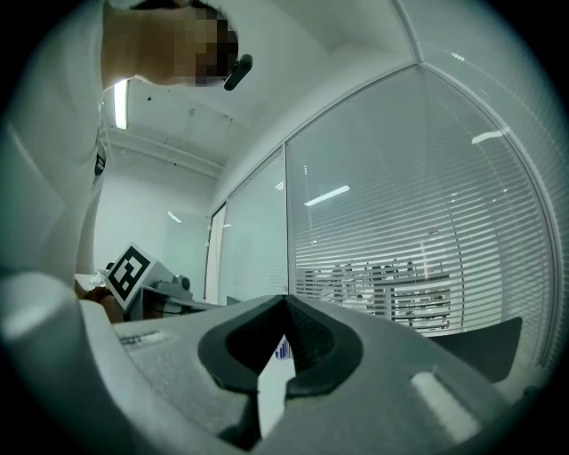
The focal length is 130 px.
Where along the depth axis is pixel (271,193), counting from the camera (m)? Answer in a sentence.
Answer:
From the lens, pixel (271,193) is about 1.083m away.
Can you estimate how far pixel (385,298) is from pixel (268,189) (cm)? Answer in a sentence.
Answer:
The vector from pixel (268,189) to pixel (385,298) has a length of 108.0cm.
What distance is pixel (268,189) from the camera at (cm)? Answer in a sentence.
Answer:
Seen from the camera, pixel (268,189) lies at a depth of 113.3cm.
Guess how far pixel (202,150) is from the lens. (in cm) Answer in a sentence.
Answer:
The camera sees pixel (202,150) at a depth of 226.3cm.
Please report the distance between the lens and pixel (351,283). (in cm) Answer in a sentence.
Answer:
The z-distance from the camera to pixel (351,283) is 51.4cm.
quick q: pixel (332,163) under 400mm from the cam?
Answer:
no
